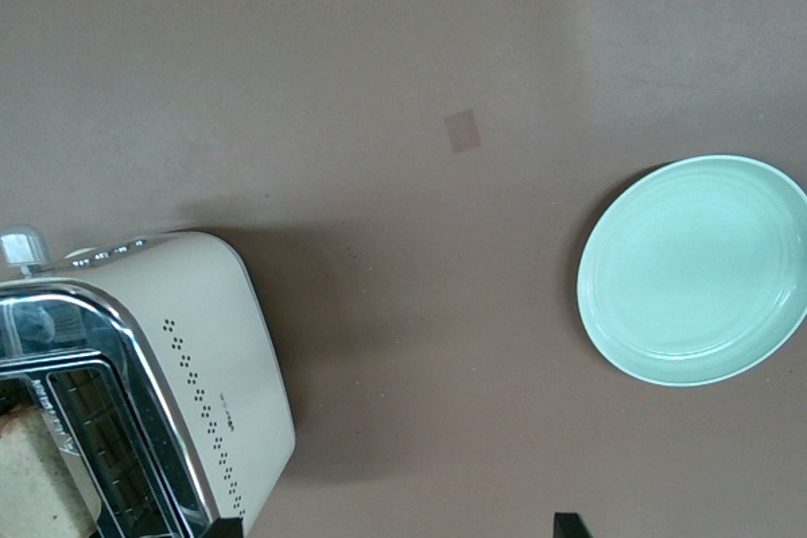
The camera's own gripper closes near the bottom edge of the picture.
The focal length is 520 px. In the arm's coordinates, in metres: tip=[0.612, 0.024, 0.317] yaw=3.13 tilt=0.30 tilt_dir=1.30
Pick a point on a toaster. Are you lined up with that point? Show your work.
Toaster: at (136, 343)
Spot straight below the gripper: (451, 263)
Offset right in the image ≈ -0.182 m
Offset up in the image ≈ -0.001 m
Image right, in the arm's axes = (cos(yaw), sin(yaw)) = (cos(3.13), sin(3.13)) = (-1.000, 0.012)
Image up, in the arm's axes = (-sin(yaw), cos(yaw)) = (-0.012, -1.000)
Move = offset right · image right + offset up · image up = -0.182 · (-1.000, 0.012) + (-0.001) · (-0.012, -1.000) = (0.182, -0.001) m
Target = tip + move = (0.612, 0.024) + (0.182, -0.001) = (0.794, 0.023) m
Length of the move = √(0.182² + (-0.001)²) = 0.182 m
Lined up (within 0.02 m)? 0.182 ≥ 0.02, so no
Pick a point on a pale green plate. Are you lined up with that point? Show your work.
Pale green plate: at (698, 275)
Spot straight below the gripper: (451, 263)
Offset right in the image ≈ 0.214 m
Offset up in the image ≈ -0.010 m
Image right, in the arm's axes = (cos(yaw), sin(yaw)) = (cos(3.13), sin(3.13)) = (-1.000, 0.012)
Image up, in the arm's axes = (-sin(yaw), cos(yaw)) = (-0.012, -1.000)
Move = offset right · image right + offset up · image up = 0.214 · (-1.000, 0.012) + (-0.010) · (-0.012, -1.000) = (-0.214, 0.013) m
Target = tip + move = (0.612, 0.024) + (-0.214, 0.013) = (0.398, 0.037) m
Length of the move = √((-0.214)² + 0.013²) = 0.214 m
Lined up (within 0.02 m)? 0.214 ≥ 0.02, so no
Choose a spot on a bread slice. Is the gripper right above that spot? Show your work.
Bread slice: at (46, 515)
Spot straight below the gripper: (451, 263)
Offset right in the image ≈ -0.260 m
Offset up in the image ≈ -0.117 m
Image right, in the arm's axes = (cos(yaw), sin(yaw)) = (cos(3.13), sin(3.13)) = (-1.000, 0.012)
Image up, in the arm's axes = (-sin(yaw), cos(yaw)) = (-0.012, -1.000)
Move = offset right · image right + offset up · image up = -0.260 · (-1.000, 0.012) + (-0.117) · (-0.012, -1.000) = (0.261, 0.114) m
Target = tip + move = (0.612, 0.024) + (0.261, 0.114) = (0.873, 0.138) m
Length of the move = √(0.261² + 0.114²) = 0.285 m
Lined up (within 0.02 m)? 0.285 ≥ 0.02, so no
